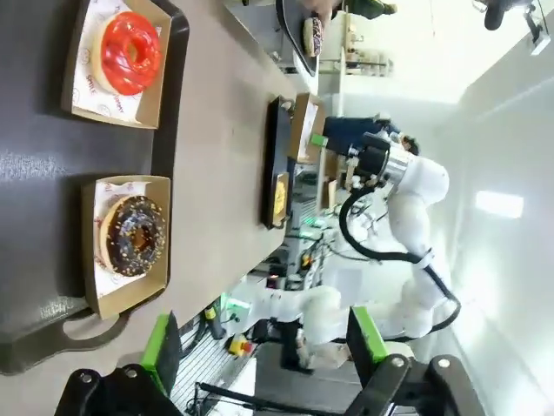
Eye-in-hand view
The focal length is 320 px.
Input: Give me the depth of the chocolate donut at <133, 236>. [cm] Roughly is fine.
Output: 32
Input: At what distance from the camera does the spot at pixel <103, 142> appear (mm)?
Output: 298
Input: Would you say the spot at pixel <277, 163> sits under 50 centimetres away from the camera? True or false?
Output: false
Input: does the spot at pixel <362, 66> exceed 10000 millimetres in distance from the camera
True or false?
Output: false
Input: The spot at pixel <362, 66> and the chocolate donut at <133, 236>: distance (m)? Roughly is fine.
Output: 4.77
